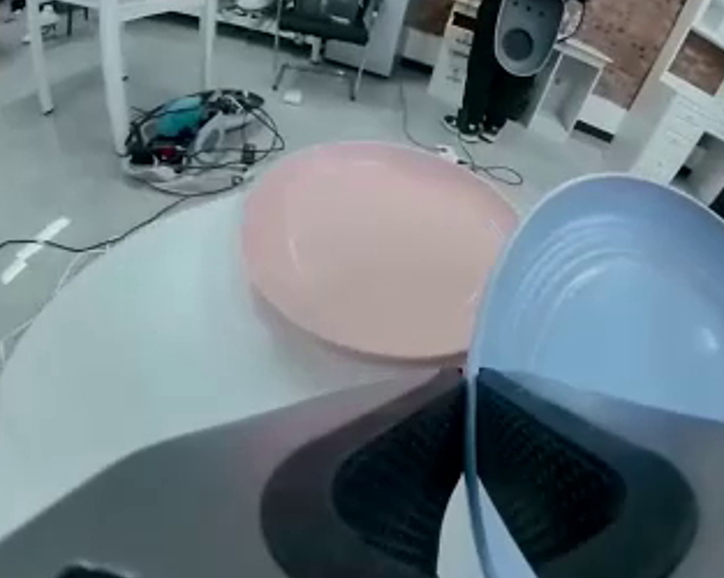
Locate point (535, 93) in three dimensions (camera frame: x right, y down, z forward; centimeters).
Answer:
(122.5, -140.9, 205.4)

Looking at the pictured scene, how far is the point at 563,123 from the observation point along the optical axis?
84.57 inches

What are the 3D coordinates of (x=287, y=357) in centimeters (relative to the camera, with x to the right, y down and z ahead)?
(-4.7, 4.4, 23.5)

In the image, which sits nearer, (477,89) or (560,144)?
(477,89)

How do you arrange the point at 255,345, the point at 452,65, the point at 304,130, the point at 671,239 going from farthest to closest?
the point at 452,65 > the point at 304,130 > the point at 255,345 > the point at 671,239

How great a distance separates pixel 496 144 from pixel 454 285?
1.957 metres

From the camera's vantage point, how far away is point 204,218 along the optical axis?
0.981 feet

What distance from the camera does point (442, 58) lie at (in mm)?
1996

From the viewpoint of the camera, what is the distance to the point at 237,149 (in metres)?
1.389

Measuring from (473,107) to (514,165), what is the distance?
419mm

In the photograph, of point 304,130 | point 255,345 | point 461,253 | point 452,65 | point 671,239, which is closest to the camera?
point 671,239

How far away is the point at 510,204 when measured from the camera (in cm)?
31.2

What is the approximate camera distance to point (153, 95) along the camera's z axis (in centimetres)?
163.4

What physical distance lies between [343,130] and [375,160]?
149.0cm

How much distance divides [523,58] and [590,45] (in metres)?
1.377

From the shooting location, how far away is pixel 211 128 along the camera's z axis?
4.158 ft

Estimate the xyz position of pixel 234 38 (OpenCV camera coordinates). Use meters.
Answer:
(-1.104, -1.841, 2.309)

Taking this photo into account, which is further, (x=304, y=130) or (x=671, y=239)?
(x=304, y=130)

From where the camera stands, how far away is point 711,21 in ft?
3.957

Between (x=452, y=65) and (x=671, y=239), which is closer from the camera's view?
(x=671, y=239)

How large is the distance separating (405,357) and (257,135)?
155.8cm

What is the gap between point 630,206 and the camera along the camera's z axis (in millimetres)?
124
